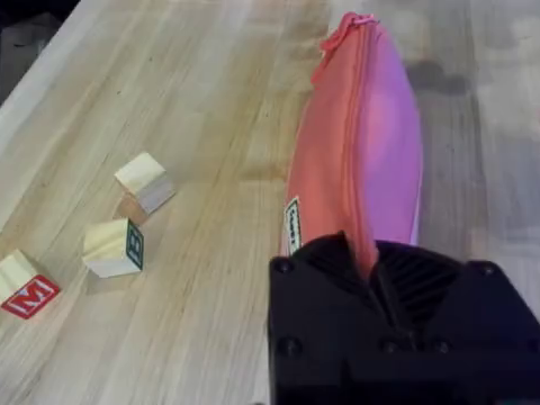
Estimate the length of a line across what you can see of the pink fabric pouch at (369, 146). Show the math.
Real size ≈ 7.0 cm
Edges: (297, 138), (420, 152)
Size in the image = √((420 − 297)² + (152 − 138)²) = 124 px
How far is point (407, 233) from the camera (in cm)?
22.1
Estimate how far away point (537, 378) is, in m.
0.096
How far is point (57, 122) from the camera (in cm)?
39.4
